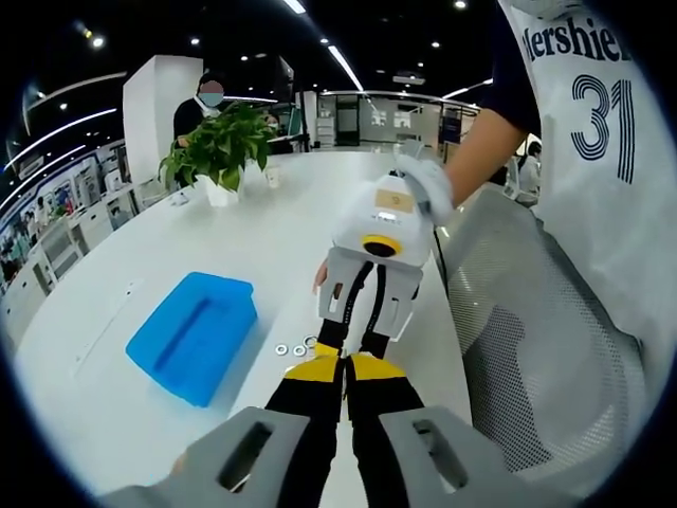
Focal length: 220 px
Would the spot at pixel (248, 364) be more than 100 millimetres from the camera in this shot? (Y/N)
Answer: Y.
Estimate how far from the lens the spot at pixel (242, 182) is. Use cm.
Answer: 68
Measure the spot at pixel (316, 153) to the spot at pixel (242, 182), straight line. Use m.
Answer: 1.04
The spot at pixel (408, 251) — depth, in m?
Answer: 0.14
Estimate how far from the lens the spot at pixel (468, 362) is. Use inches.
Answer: 9
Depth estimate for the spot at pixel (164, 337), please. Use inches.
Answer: 8
